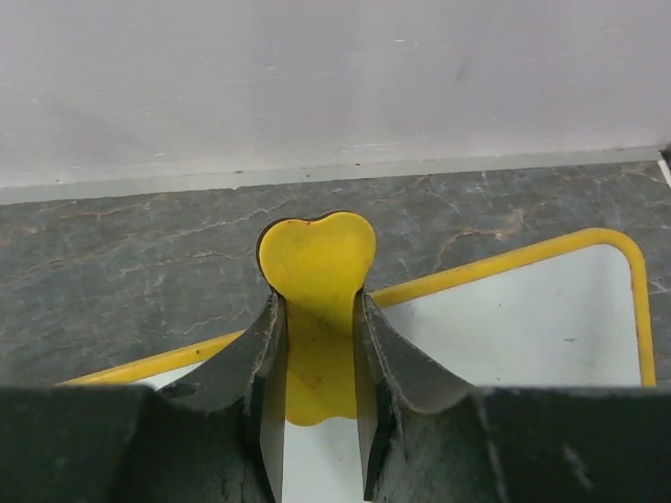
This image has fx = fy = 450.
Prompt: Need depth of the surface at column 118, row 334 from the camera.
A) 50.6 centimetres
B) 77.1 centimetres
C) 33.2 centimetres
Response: C

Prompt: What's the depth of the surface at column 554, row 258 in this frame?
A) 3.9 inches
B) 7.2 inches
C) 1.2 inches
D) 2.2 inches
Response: B

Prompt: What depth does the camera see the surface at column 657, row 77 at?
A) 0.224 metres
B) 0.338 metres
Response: B

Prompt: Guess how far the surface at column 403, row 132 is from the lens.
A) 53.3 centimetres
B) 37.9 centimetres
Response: B

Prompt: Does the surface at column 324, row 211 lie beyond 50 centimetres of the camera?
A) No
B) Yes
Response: A

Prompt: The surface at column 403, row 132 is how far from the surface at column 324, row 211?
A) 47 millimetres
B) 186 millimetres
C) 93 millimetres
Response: C

